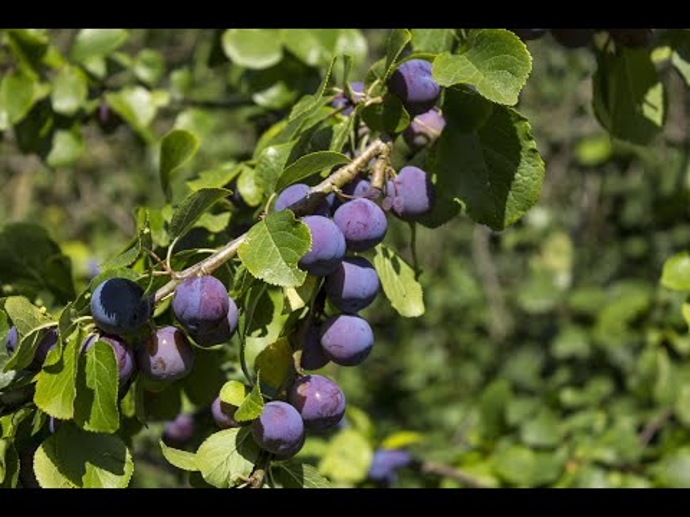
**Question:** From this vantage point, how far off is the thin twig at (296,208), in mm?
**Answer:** 659 millimeters, roughly.

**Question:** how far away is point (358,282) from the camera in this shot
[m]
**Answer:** I'd estimate 0.663 meters.

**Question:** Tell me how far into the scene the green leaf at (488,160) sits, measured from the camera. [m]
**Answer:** I'd say 0.696 meters.

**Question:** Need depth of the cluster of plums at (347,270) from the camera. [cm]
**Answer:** I'd say 66.5 centimeters.

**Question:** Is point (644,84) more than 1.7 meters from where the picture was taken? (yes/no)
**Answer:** No.

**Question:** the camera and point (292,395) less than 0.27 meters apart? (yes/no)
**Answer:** No.

